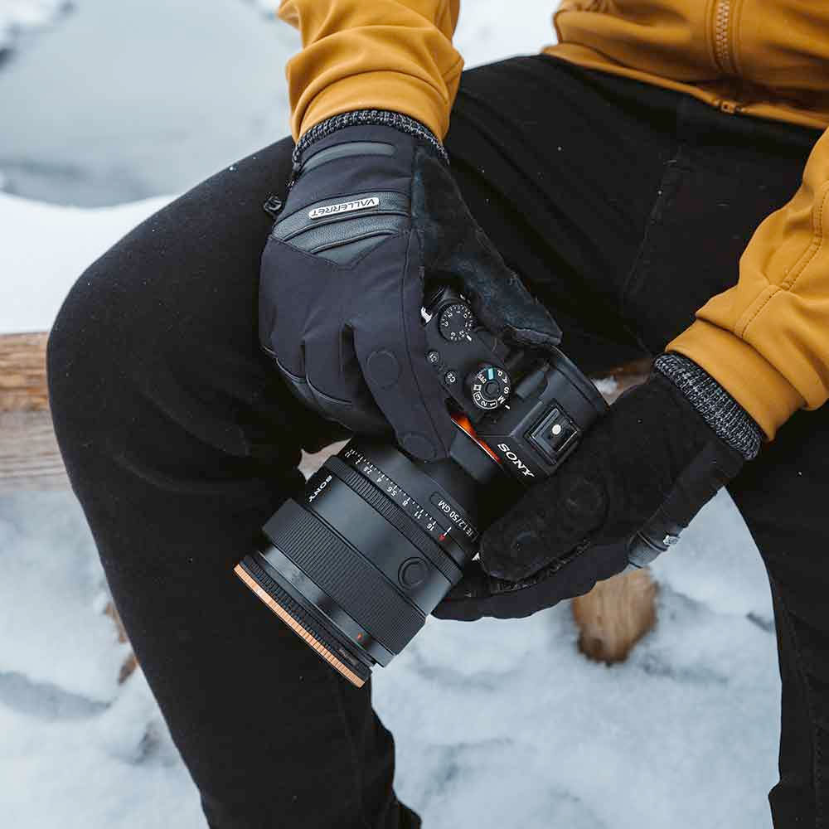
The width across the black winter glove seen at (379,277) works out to 11.4 cm.
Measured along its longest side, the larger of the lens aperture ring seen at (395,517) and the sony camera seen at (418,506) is the sony camera.
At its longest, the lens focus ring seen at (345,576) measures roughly 8.6 cm.
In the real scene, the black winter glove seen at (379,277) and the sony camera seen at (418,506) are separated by 11.0 cm, point to point.
